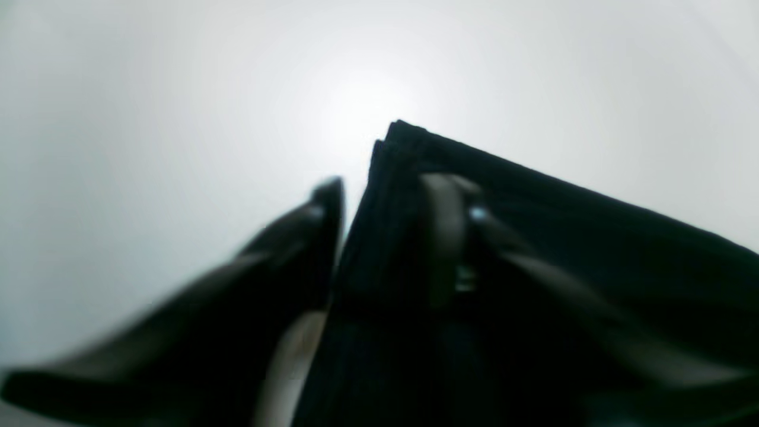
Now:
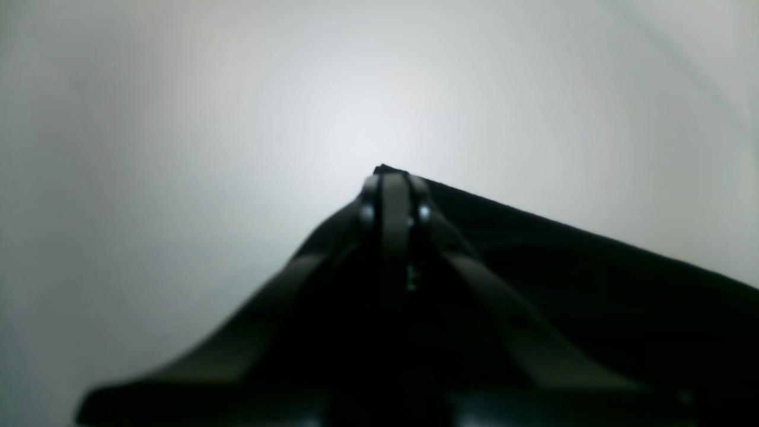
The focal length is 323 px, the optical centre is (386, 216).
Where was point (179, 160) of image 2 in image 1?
[178, 113]
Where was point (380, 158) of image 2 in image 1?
[392, 116]
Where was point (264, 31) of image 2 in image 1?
out of view
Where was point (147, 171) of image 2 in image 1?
[143, 125]
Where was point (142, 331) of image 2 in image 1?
[139, 294]
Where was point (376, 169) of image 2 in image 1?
[390, 128]
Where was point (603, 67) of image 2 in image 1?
[638, 24]
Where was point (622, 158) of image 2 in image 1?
[655, 123]
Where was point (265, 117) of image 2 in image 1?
[271, 68]
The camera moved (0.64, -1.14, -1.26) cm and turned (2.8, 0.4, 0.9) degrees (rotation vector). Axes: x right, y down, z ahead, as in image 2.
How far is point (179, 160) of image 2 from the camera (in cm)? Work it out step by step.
In image 1: (178, 113)
Lens distortion: small
Without the rotation = (178, 113) rotated by (-2.8, -0.4, -0.9) degrees = (176, 133)
Disparity in y = 133 - 160 = -27 px
Pixels from centre = 133 - 216 = -83 px
Depth = (focal length * move down - pixels from centre * move ahead) / disparity = (323 * (-1.14) - (-83) * (-1.26)) / (-27) = (-368.22 - 104.58) / (-27) = -472.8 / (-27) = 17.5 cm
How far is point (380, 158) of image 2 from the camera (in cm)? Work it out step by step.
In image 1: (392, 116)
Lens distortion: small
Without the rotation = (392, 116) rotated by (-2.8, -0.4, -0.9) degrees = (388, 133)
Disparity in y = 133 - 158 = -25 px
Pixels from centre = 133 - 216 = -83 px
Depth = (focal length * move down - pixels from centre * move ahead) / disparity = (323 * (-1.14) - (-83) * (-1.26)) / (-25) = (-368.22 - 104.58) / (-25) = -472.8 / (-25) = 18.9 cm
